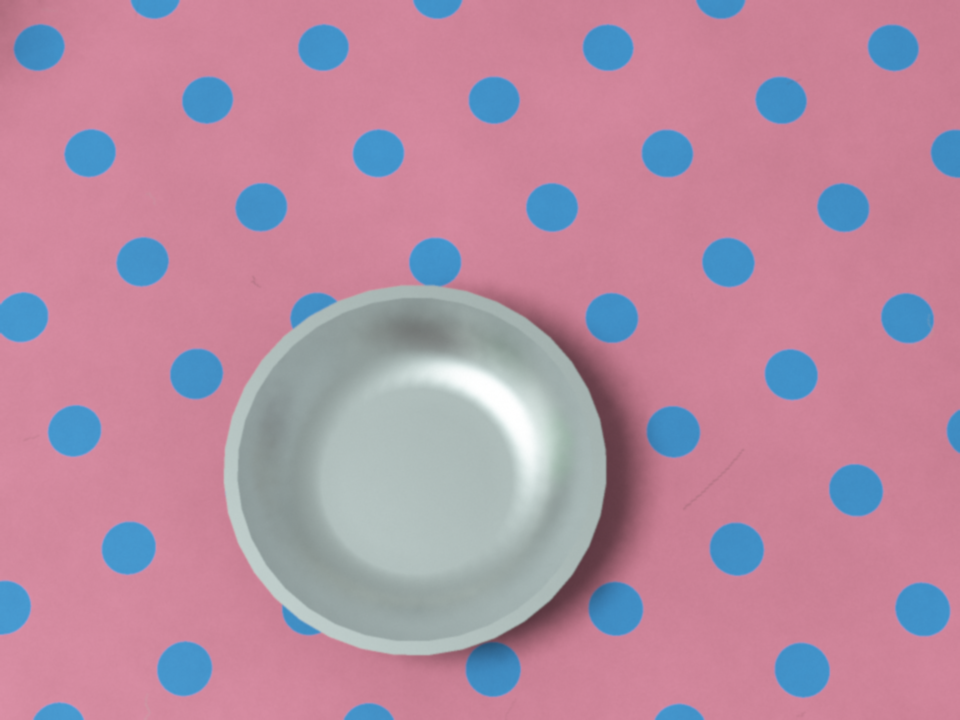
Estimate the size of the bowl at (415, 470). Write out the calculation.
Actual span ≈ 8.4 cm
Opposite edges: (224, 470), (605, 470)
Span in pixels = 605 - 224 = 381 px
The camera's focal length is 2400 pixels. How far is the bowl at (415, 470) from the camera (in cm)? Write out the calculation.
Distance from the camera = focal length · actual span / span in pixels = 2400 · 8.4 / 381 = 52.9 cm
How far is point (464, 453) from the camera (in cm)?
54.2
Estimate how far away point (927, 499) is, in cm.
54.2
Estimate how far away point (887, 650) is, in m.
0.532
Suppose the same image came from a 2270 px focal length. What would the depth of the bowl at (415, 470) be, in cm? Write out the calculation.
Distance from the camera = focal length · actual span / span in pixels = 2270 · 8.4 / 381 = 50.0 cm
